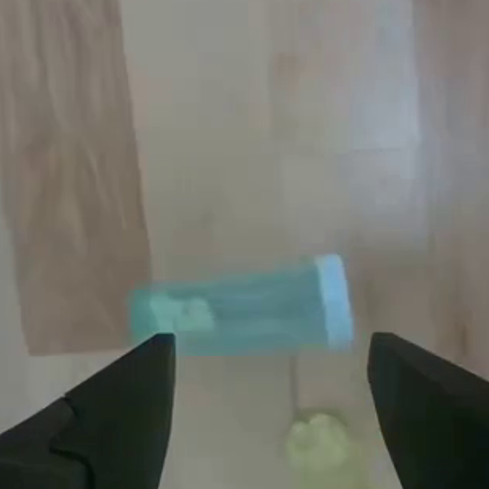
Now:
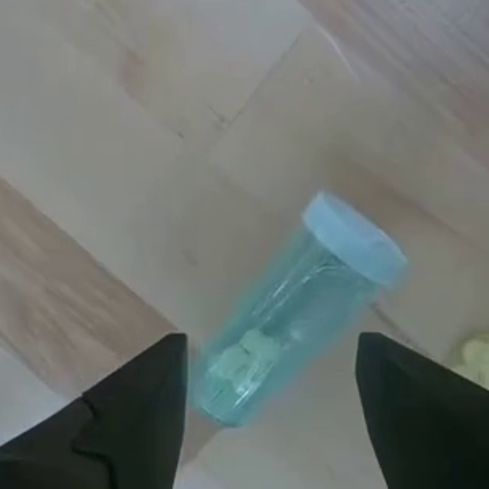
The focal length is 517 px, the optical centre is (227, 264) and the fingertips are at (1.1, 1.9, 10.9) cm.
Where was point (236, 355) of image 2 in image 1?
[175, 307]
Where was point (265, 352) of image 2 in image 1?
[200, 319]
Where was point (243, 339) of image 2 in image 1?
[189, 302]
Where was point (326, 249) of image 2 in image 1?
[321, 295]
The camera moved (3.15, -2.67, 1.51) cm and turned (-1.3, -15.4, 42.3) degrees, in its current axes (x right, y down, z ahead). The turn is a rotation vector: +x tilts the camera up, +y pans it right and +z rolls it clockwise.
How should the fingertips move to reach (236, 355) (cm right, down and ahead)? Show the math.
Same point in image 1: (175, 307)
Lens distortion: small
Corrected for the turn = (175, 307) rotated by (1.3, 15.4, -42.3) degrees = (342, 271)
Parallax in x = 342 − 236 = 106 px
Pixels from centre = 342 − 227 = 115 px
Depth = (focal length × move right − pixels from centre × move ahead) ÷ parallax = (517 × 3.15 − 115 × 1.51) ÷ 106 = (1628.55 − 173.65) ÷ 106 = 1454.9 ÷ 106 = 13.7 cm
Right of the camera = (x − centre x) × depth ÷ focal length = (236 − 227) × 13.7 ÷ 517 = 0.2 cm
Down from the camera = (y − centre y) × depth ÷ focal length = (355 − 264) × 13.7 ÷ 517 = 2.4 cm
From the fingertips = (right, down, depth) − fingertips = (0.2, 2.4, 13.7) − (1.1, 1.9, 10.9) = (-0.9, 0.5, 2.8) cm
Between the fingers? no
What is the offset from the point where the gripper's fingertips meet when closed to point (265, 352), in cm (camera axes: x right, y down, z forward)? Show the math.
Same point in image 1: (200, 319)
Lens distortion: small
Corrected for the turn = (200, 319) rotated by (1.3, 15.4, -42.3) degrees = (370, 263)
Parallax in x = 370 − 265 = 105 px
Pixels from centre = 370 − 227 = 143 px
Depth = (focal length × move right − pixels from centre × move ahead) ÷ parallax = (517 × 3.15 − 143 × 1.51) ÷ 105 = (1628.55 − 215.93) ÷ 105 = 1412.62 ÷ 105 = 13.5 cm
Right of the camera = (x − centre x) × depth ÷ focal length = (265 − 227) × 13.5 ÷ 517 = 1.0 cm
Down from the camera = (y − centre y) × depth ÷ focal length = (352 − 264) × 13.5 ÷ 517 = 2.3 cm
From the fingertips = (right, down, depth) − fingertips = (1.0, 2.3, 13.5) − (1.1, 1.9, 10.9) = (-0.1, 0.4, 2.6) cm
Between the fingers? no
